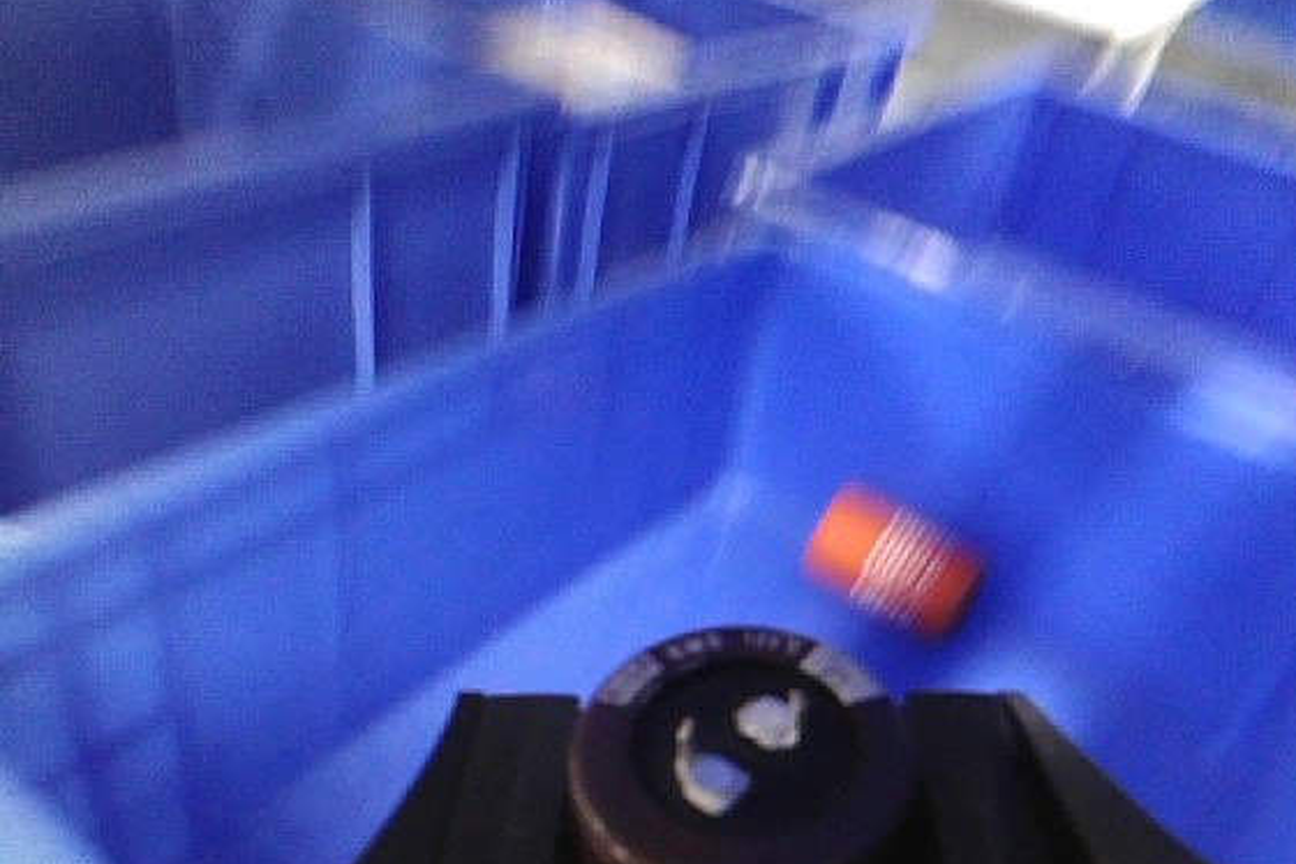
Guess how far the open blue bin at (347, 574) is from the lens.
Depth: 39.9 cm.

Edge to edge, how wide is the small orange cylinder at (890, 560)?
It's about 5.3 cm across.

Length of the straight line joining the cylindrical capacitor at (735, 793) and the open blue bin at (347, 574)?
Roughly 33.4 cm.

